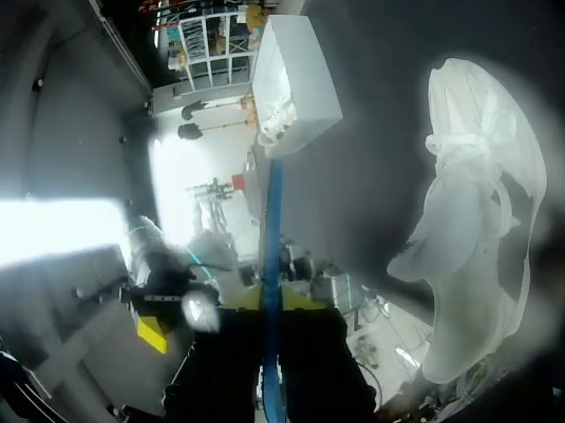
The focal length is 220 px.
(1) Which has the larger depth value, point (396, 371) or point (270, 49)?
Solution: Point (396, 371) is further.
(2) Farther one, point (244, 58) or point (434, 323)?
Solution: Point (244, 58) sits farther back.
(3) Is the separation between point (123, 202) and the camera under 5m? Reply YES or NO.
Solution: YES
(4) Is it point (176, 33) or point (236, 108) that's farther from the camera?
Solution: Farther: point (236, 108)
